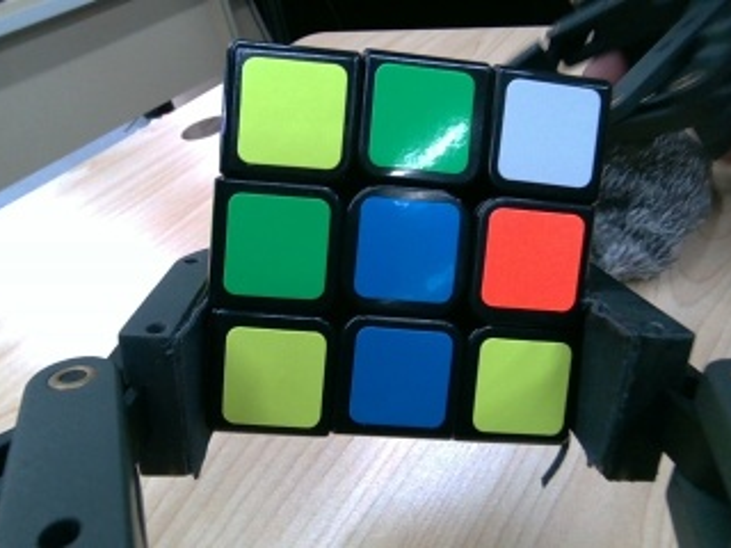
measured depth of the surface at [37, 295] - 28 cm.
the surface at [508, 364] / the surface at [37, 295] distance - 30 cm.
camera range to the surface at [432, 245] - 8 cm.
